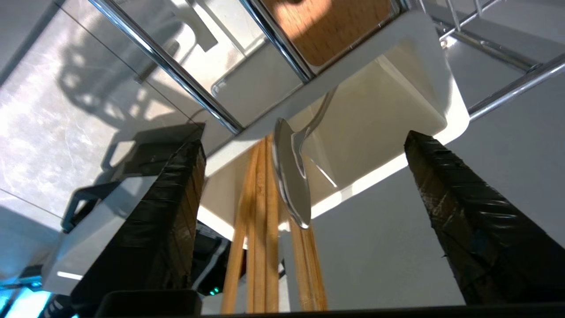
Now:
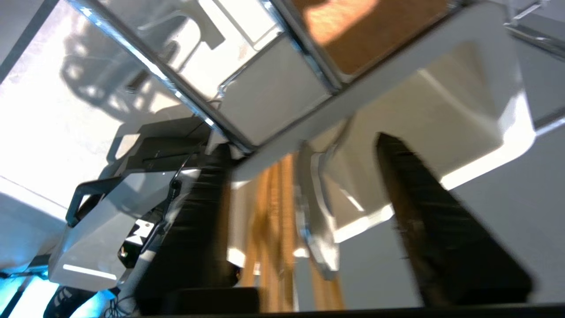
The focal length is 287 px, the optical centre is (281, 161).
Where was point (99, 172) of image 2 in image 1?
[94, 178]
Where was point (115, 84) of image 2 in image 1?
[110, 92]
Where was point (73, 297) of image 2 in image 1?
[65, 309]
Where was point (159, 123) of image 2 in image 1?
[154, 130]
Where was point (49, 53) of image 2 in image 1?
[47, 63]
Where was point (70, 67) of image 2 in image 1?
[67, 76]
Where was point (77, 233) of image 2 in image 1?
[72, 240]
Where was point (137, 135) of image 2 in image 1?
[132, 142]
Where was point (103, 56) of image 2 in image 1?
[100, 65]
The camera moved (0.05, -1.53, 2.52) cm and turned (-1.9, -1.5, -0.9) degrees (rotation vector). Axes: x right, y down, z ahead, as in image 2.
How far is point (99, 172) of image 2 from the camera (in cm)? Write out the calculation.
In image 1: (94, 178)
Lens distortion: small
With the camera's turn undone = (94, 178) rotated by (1.9, 1.5, 0.9) degrees = (105, 165)
Parallax in y = 165 - 172 = -7 px, too small to triangulate
Estimated depth ≈ 90.1 cm
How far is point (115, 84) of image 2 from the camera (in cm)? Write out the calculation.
In image 1: (110, 92)
Lens distortion: small
With the camera's turn undone = (110, 92) rotated by (1.9, 1.5, 0.9) degrees = (120, 80)
Parallax in x = 120 - 115 = 5 px, too small to triangulate
Estimated depth ≈ 71.2 cm
